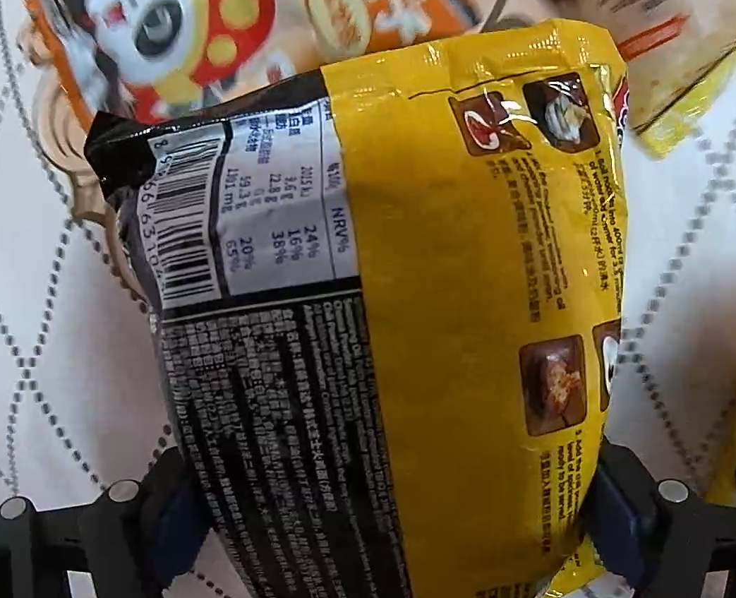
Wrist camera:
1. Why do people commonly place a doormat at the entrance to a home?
A doormat allows people to wipe dirt and moisture from their shoes before entering.
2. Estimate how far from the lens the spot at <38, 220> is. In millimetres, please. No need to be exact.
123 mm.
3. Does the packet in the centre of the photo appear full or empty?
Full
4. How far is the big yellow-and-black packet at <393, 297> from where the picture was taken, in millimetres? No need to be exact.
73 mm.
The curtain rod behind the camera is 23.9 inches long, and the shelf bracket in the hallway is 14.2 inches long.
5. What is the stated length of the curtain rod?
The curtain rod is stated to be 23.9 inches long.
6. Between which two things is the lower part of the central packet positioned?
The two black gripper jaws
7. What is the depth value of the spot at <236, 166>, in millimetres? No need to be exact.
74 mm.
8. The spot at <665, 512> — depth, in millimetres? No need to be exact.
61 mm.
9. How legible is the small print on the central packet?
The small print is blurred and largely difficult to read.
